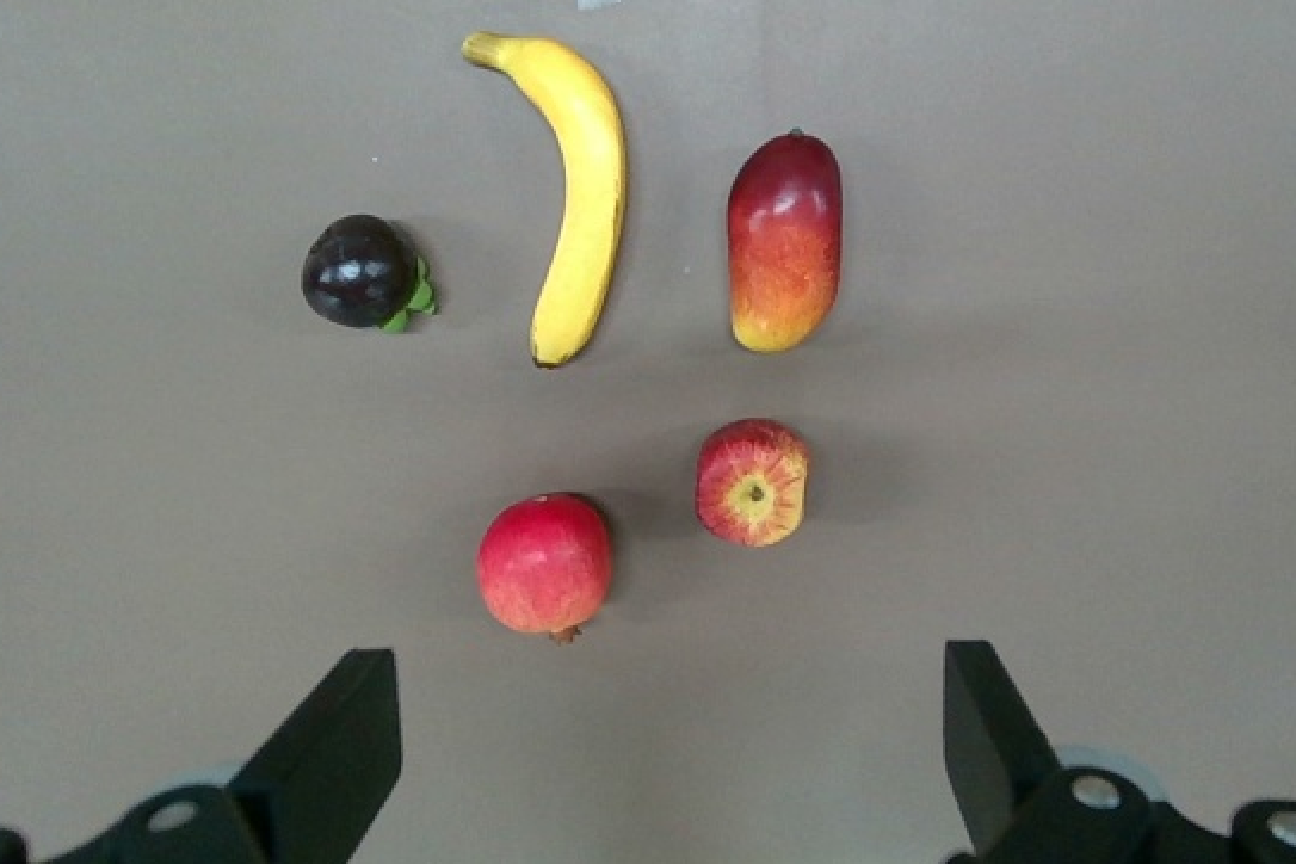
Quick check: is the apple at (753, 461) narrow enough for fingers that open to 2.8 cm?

No.

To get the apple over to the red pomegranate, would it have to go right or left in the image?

left

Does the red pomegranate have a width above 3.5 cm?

Yes.

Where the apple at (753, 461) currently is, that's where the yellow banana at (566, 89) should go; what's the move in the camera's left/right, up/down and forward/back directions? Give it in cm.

10.0 to the right, 20.2 down, 1.9 forward

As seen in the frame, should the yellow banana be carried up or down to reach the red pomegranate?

down

